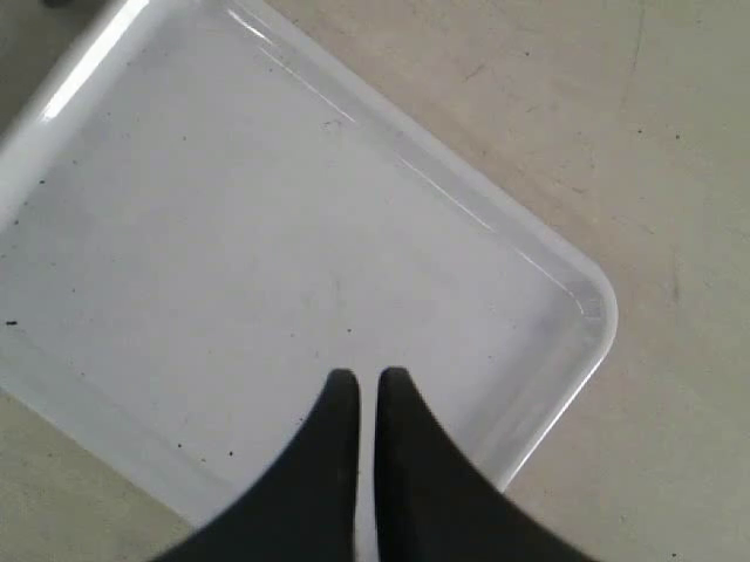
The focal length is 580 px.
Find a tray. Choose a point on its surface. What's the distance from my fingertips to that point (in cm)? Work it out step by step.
Where the fingertips would meet: at (370, 409), depth ≈ 12.0 cm
Tray: at (230, 223), depth ≈ 25.5 cm
Ahead = object depth - fingertip depth = 25.5 - 12.0 = 13.5 cm
Right of the fingertips ≈ -6.2 cm
Down from the fingertips ≈ -4.7 cm
Distance = √(ahead² + right² + down²) = √(13.5² + (-6.2)² + (-4.7)²) = 15.6 cm
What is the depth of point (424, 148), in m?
0.254
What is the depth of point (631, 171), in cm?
26.0
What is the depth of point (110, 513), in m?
0.258
